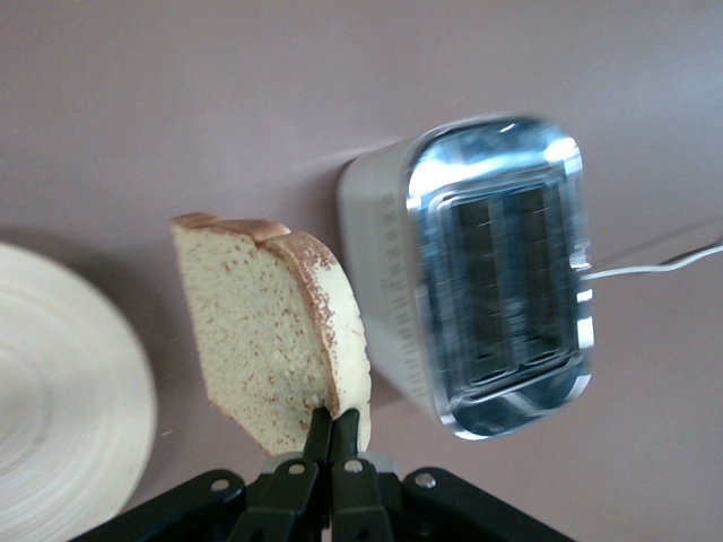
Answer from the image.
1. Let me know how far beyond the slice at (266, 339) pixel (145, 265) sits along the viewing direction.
~24.1 centimeters
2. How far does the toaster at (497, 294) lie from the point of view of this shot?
~35.0 centimeters
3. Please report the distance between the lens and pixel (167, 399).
~43.5 centimeters
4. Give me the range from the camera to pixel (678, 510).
~73.4 centimeters
